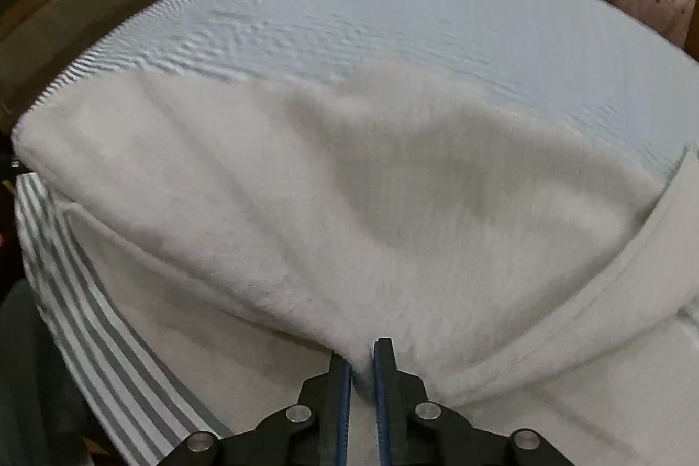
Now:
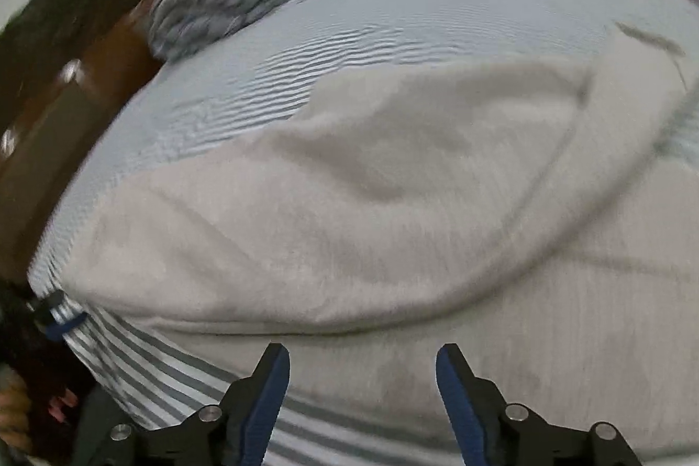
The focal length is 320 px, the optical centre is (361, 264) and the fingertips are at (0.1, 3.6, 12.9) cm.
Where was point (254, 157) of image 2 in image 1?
[264, 108]
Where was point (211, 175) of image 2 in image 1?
[216, 106]
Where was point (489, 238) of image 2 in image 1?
[473, 343]
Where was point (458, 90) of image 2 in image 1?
[514, 146]
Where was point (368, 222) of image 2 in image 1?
[348, 256]
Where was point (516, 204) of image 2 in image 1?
[519, 315]
